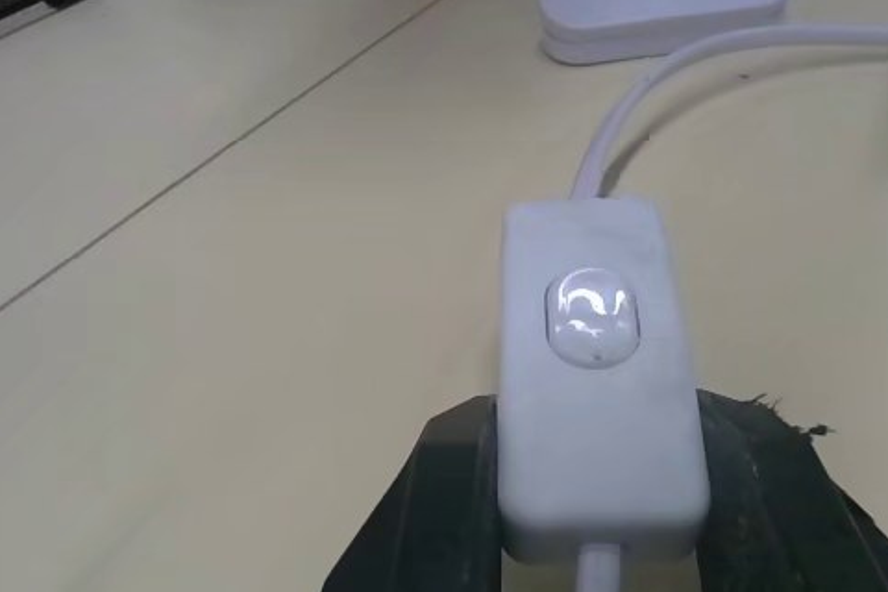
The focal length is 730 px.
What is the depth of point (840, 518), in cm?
6.6
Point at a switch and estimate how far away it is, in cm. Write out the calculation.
Location: (589, 357)
Endpoints: (500, 381), (692, 378)
Size in the image = √((692 - 500)² + (381 - 378)²) = 192 px
Physical size ≈ 2.2 cm
Depth = focal length · physical size / size in the image = 730 · 2.2 / 192 = 8.4 cm
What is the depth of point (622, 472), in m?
0.078
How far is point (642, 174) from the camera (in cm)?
17.0
